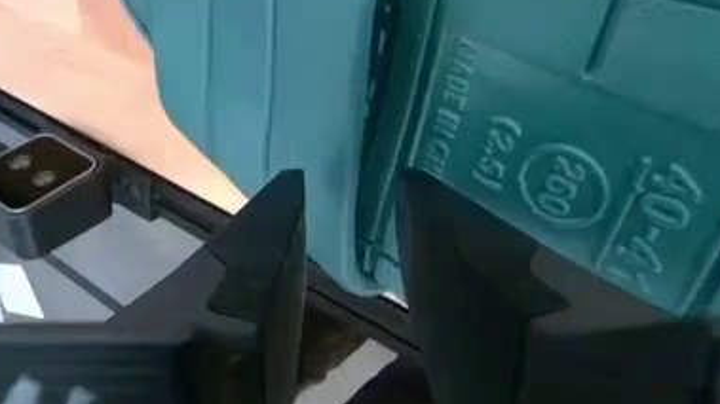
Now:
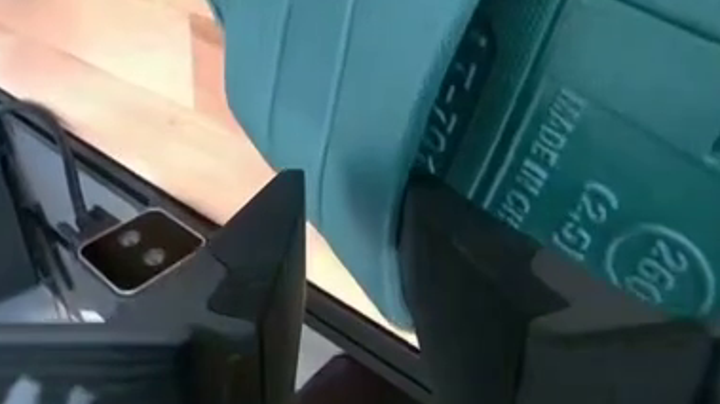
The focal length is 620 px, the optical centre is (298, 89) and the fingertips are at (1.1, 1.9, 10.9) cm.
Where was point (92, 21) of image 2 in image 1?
out of view
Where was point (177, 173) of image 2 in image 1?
[66, 99]
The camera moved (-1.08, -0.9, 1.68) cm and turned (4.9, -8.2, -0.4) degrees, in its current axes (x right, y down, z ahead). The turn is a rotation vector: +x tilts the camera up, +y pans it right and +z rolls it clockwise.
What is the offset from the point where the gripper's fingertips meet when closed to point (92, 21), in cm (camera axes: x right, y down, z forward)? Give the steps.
Same point in image 1: out of view, so can't triangulate
Depth ≈ 30.6 cm
Right of the camera = (x - centre x) · depth / focal length = (92 - 298) · 30.6 / 620 = -10.2 cm
Down from the camera = (y - centre y) · depth / focal length = (21 - 89) · 30.6 / 620 = -3.4 cm
From the fingertips = (right, down, depth) - fingertips = (-10.2, -3.4, 30.6) - (1.1, 1.9, 10.9) = (-11.3, -5.3, 19.7) cm
If I closed now, would that point be between the fingertips? no
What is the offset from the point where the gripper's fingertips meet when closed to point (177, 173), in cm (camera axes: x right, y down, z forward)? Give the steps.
Same point in image 1: (66, 99)
Lens distortion: small
Without the rotation = (66, 99) rotated by (-4.9, 8.2, 0.4) degrees = (162, 150)
Disparity in y = 150 - 173 = -23 px
Pixels from centre = 150 - 89 = 61 px
Depth = (focal length · move down - pixels from centre · move ahead) / disparity = (620 · (-0.9) - 61 · 1.68) / (-23) = (-558 - 102.48) / (-23) = -660.48 / (-23) = 28.7 cm
Right of the camera = (x - centre x) · depth / focal length = (177 - 298) · 28.7 / 620 = -5.6 cm
Down from the camera = (y - centre y) · depth / focal length = (173 - 89) · 28.7 / 620 = 3.9 cm
From the fingertips = (right, down, depth) - fingertips = (-5.6, 3.9, 28.7) - (1.1, 1.9, 10.9) = (-6.7, 2.0, 17.8) cm
If I closed now, would that point be between the fingertips? no
